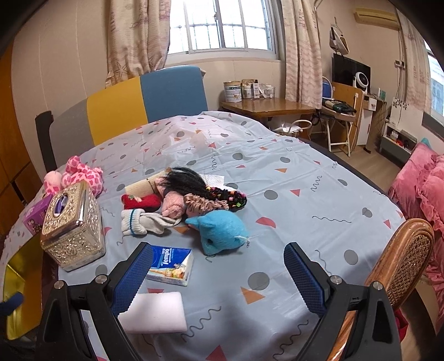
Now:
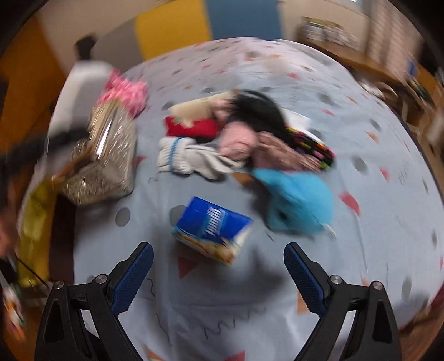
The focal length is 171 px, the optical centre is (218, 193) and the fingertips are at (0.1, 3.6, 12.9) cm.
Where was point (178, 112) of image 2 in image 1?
[129, 191]
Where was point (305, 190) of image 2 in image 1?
[214, 218]
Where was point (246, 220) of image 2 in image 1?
[188, 251]
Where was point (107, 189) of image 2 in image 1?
[87, 250]
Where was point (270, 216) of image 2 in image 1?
[204, 246]
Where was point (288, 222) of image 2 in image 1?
[215, 244]
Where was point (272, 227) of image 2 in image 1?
[207, 253]
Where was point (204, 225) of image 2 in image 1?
[160, 260]
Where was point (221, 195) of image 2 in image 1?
[169, 243]
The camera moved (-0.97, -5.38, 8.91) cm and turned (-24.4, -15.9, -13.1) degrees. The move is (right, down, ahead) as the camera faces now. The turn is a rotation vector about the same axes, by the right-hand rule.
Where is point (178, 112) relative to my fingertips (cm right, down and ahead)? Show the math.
In image 1: (129, 191)
Lens distortion: too large to triangulate
Estimated depth ≈ 26.5 cm
Right of the camera ≈ -7.0 cm
Down from the camera ≈ -14.0 cm
Offset = (right, down, depth) - fingertips = (-7.0, -14.0, 26.5) - (0.1, 3.6, 12.9) = (-7.1, -17.6, 13.6) cm
Would the fingertips close on that exact spot? no
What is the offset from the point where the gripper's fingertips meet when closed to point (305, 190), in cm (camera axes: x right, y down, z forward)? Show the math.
In image 1: (214, 218)
Lens distortion: small
Without the rotation = (214, 218) rotated by (24.4, 15.9, 13.1) degrees = (266, 148)
Parallax in y = 148 - 190 = -42 px
Pixels from centre = 148 - 193 = -45 px
Depth = (focal length * move down - pixels from centre * move ahead) / parallax = (171 * (-5.38) - (-45) * 8.91) / (-42) = (-919.98 - (-400.95)) / (-42) = -519.03 / (-42) = 12.4 cm
Right of the camera ≈ 7.0 cm
Down from the camera ≈ -0.3 cm
Offset = (right, down, depth) - fingertips = (7.0, -0.3, 12.4) - (0.1, 3.6, 12.9) = (6.9, -3.9, -0.5) cm
Would the fingertips close on that exact spot? no
